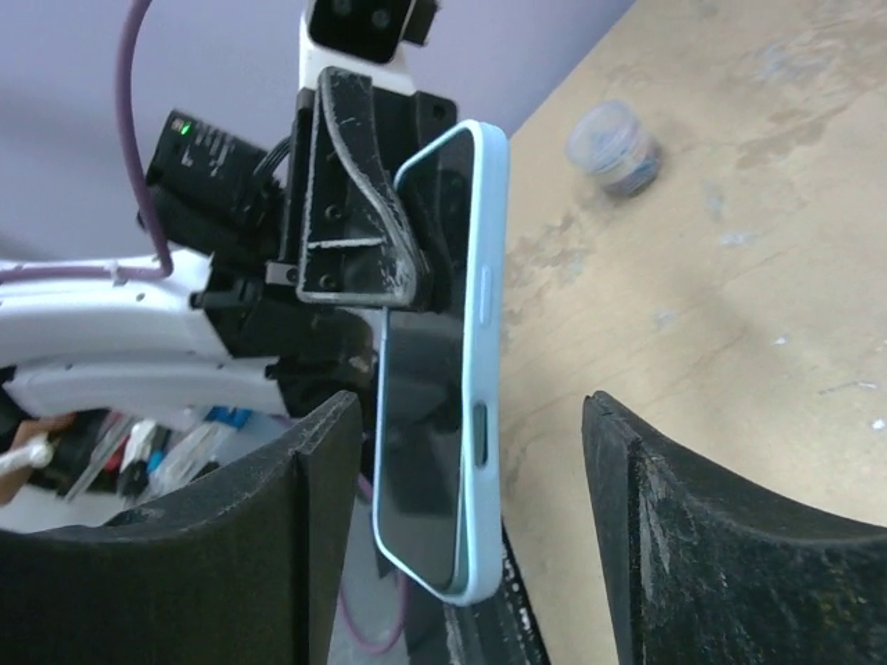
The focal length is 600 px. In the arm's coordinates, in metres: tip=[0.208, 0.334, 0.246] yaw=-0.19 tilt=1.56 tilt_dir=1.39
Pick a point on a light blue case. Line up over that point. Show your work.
Light blue case: at (481, 529)
Going straight down, the gripper lands at: (821, 589)
Gap right in the picture: about -0.029 m
Gap up in the picture: about -0.016 m (measured in the arm's xy plane; from this camera angle, the point appears above the landing spot)
Picture right, in the arm's axes = (cos(yaw), sin(yaw)) = (cos(-0.19), sin(-0.19)) = (0.982, -0.189)
Picture up, in the arm's axes = (-sin(yaw), cos(yaw)) = (0.189, 0.982)
Move = gap right * picture right + gap up * picture up = -0.029 * (0.982, -0.189) + (-0.016) * (0.189, 0.982) = (-0.032, -0.010) m
Target = tip + move = (0.208, 0.334) + (-0.032, -0.010) = (0.176, 0.324) m
Length of the move = sqrt((-0.032)^2 + (-0.010)^2) = 0.034 m
Already lined up (within 0.02 m)? 0.034 >= 0.02, so no
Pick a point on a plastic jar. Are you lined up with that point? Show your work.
Plastic jar: at (611, 148)
Going straight down, the gripper lands at: (821, 589)
Gap right in the picture: about -0.024 m
Gap up in the picture: about 0.312 m
Picture right, in the arm's axes = (cos(yaw), sin(yaw)) = (cos(-0.19), sin(-0.19)) = (0.982, -0.189)
Picture up, in the arm's axes = (-sin(yaw), cos(yaw)) = (0.189, 0.982)
Move = gap right * picture right + gap up * picture up = -0.024 * (0.982, -0.189) + 0.312 * (0.189, 0.982) = (0.035, 0.311) m
Target = tip + move = (0.208, 0.334) + (0.035, 0.311) = (0.243, 0.645) m
Length of the move = sqrt(0.035^2 + 0.311^2) = 0.313 m
Lined up (within 0.02 m)? 0.313 >= 0.02, so no
